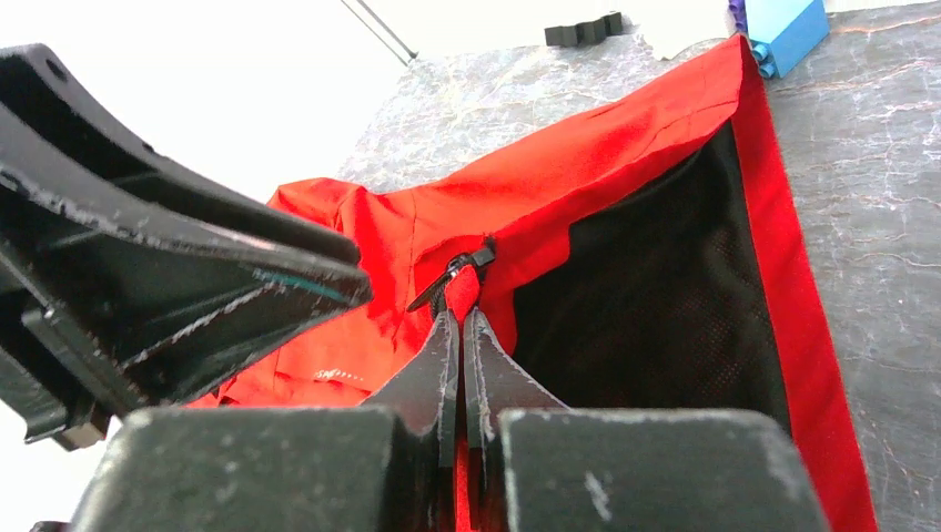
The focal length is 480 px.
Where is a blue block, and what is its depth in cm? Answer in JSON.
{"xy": [789, 27], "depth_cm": 28.8}
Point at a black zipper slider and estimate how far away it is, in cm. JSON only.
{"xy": [482, 259], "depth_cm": 15.0}
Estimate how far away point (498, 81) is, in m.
0.550
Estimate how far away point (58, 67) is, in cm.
14.5
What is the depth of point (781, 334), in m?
0.238
